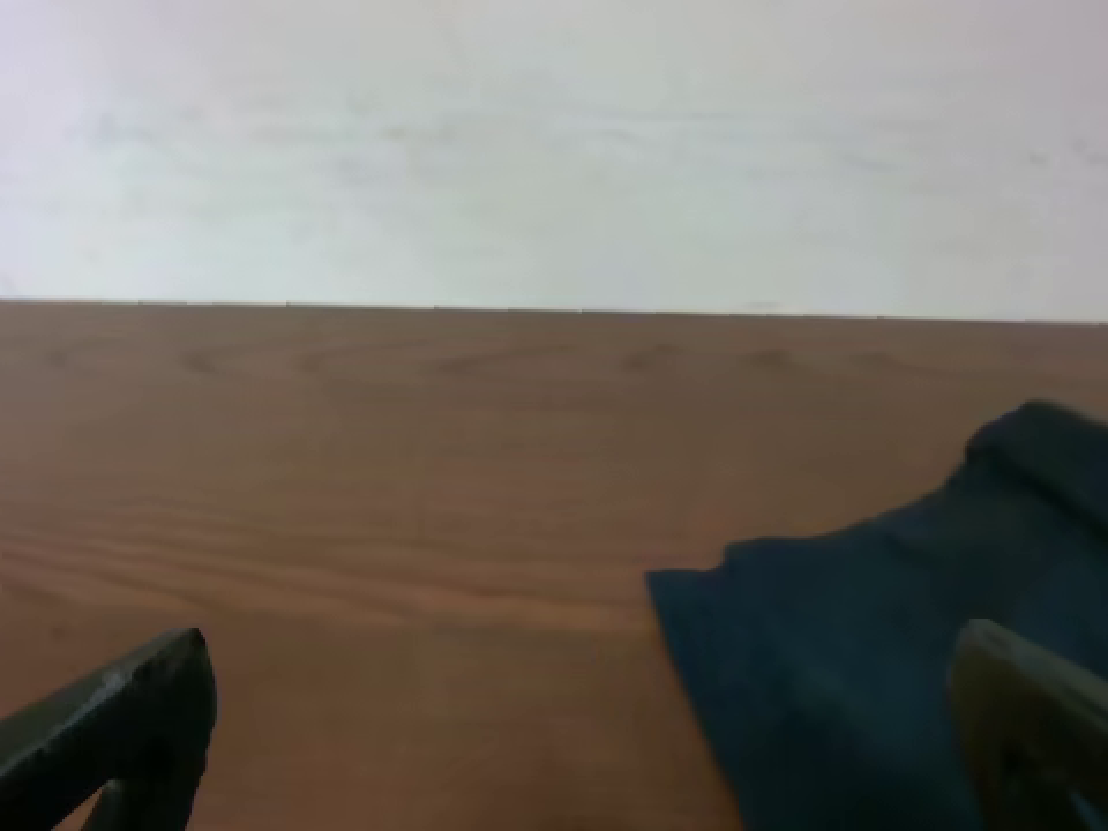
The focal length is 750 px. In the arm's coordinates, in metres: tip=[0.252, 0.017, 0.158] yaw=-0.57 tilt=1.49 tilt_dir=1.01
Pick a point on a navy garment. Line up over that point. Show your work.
Navy garment: pixel (1086, 541)
Spot straight below the gripper: below the picture
Offset right in the picture: about 0.220 m
Offset up in the picture: about 0.197 m
Picture right, in the arm's axes = (cos(yaw), sin(yaw)) = (cos(-0.57), sin(-0.57)) = (0.842, -0.540)
Picture up, in the arm's axes = (-sin(yaw), cos(yaw)) = (0.540, 0.842)
Move = offset right * picture right + offset up * picture up = 0.220 * (0.842, -0.540) + 0.197 * (0.540, 0.842) = (0.292, 0.047) m
New position = tip + move = (0.252, 0.017) + (0.292, 0.047) = (0.544, 0.064) m
Length of the move = sqrt(0.292^2 + 0.047^2) = 0.296 m
Lined up to begin with (within 0.02 m)? 0.296 >= 0.02, so no
